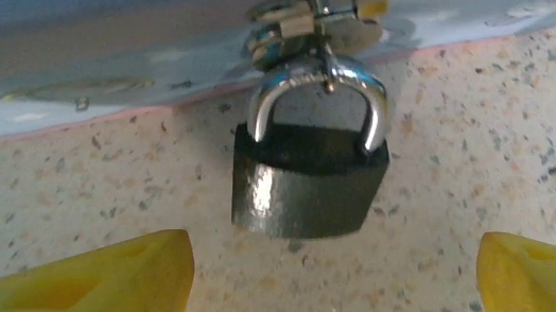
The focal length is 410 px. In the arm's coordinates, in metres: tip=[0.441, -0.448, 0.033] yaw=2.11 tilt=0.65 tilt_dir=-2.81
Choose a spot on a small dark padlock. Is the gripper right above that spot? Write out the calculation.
Small dark padlock: at (308, 182)
Spot straight below the gripper: (325, 243)
Error right in the picture ≈ -0.006 m
Error up in the picture ≈ 0.017 m
Picture right, in the arm's axes = (cos(yaw), sin(yaw)) = (cos(2.11), sin(2.11)) = (-0.513, 0.858)
Picture up, in the arm's axes = (-sin(yaw), cos(yaw)) = (-0.858, -0.513)
Move = error right × picture right + error up × picture up = -0.006 × (-0.513, 0.858) + 0.017 × (-0.858, -0.513) = (-0.012, -0.014) m
Goal = tip + move = (0.441, -0.448) + (-0.012, -0.014) = (0.429, -0.462) m
Length of the move = √((-0.012)² + (-0.014)²) = 0.018 m
Lined up (within 0.02 m)? 0.018 < 0.02, so yes
